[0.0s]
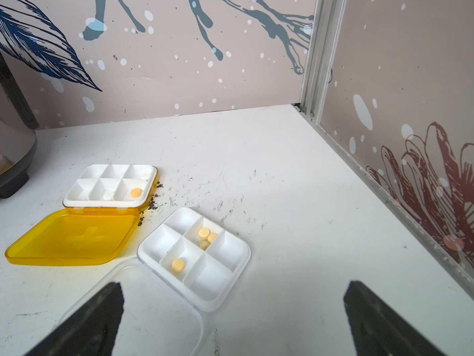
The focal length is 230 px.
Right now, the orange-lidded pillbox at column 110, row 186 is 23.1 centimetres from the gripper tips.
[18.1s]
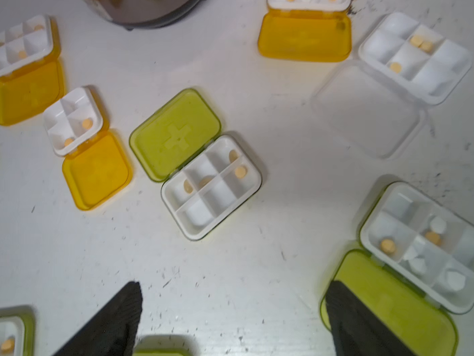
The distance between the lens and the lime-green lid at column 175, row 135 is 26.7 centimetres.
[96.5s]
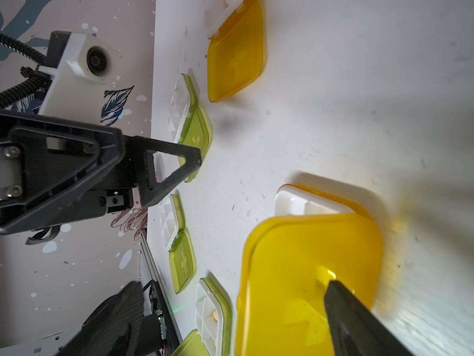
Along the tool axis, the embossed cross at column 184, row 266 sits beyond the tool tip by 21.0 centimetres.
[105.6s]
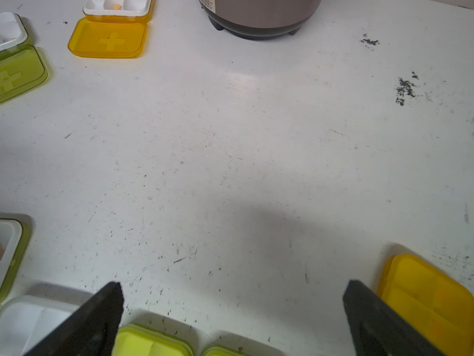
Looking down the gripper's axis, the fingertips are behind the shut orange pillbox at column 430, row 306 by 5.9 centimetres.
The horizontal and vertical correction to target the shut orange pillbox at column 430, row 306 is 16.4 centimetres to the right and 9.7 centimetres down.
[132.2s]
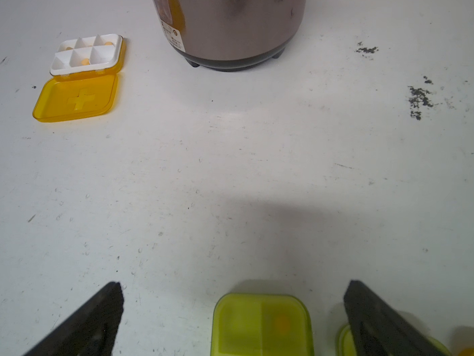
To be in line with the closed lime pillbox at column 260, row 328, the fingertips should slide 1.8 centimetres to the right.
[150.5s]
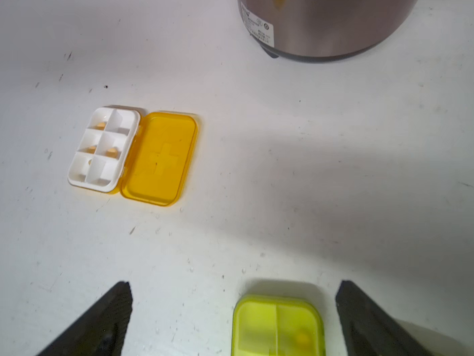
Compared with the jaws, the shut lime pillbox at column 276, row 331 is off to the right.
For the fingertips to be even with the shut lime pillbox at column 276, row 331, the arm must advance 4.0 centimetres.
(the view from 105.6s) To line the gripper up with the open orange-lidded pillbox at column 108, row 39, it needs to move 18.4 centimetres to the left.
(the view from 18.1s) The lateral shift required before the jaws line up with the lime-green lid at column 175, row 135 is 7.1 centimetres to the left.
